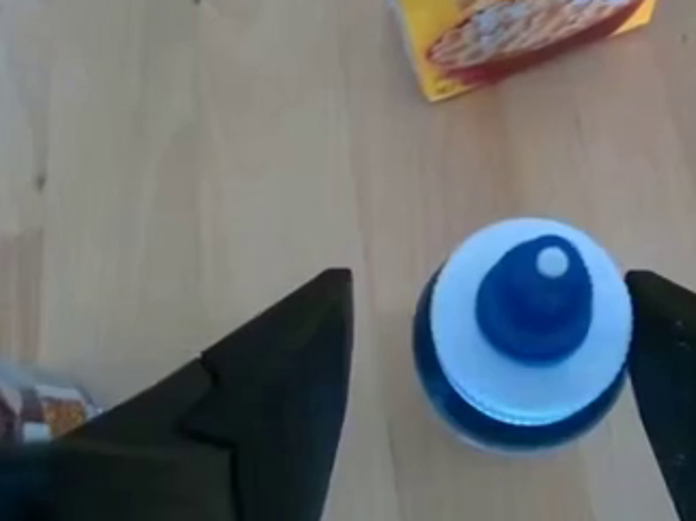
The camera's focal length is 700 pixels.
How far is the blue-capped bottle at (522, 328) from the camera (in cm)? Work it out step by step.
Real span ≈ 3.1 cm
Edge pixels: (522, 218), (522, 451)
Apparent span = 451 - 218 = 233 px
Distance from the camera = focal length × real span / apparent span = 700 × 3.1 / 233 = 9.3 cm
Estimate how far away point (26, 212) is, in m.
0.21
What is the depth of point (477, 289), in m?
0.09
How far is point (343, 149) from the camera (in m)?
0.21
